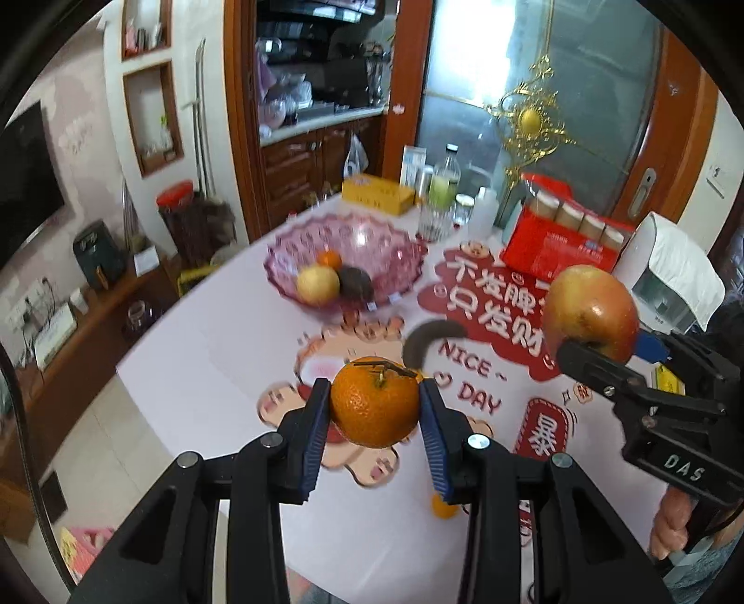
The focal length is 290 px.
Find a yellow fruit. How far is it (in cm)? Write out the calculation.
Location: (319, 286)
Edges: (296, 285), (339, 285)
Span in pixels = 339 - 296 = 43 px
Physical span ≈ 6.8 cm
Distance from the camera = focal length × physical span / span in pixels = 290 × 6.8 / 43 = 45.9 cm
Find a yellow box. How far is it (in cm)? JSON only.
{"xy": [386, 196], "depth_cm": 69.0}
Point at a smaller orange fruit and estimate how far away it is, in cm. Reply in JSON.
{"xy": [329, 256], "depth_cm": 52.5}
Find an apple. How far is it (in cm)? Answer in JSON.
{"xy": [590, 307], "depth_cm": 11.4}
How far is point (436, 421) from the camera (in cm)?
8.5
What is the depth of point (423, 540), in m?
0.27
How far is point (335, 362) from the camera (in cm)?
42.4
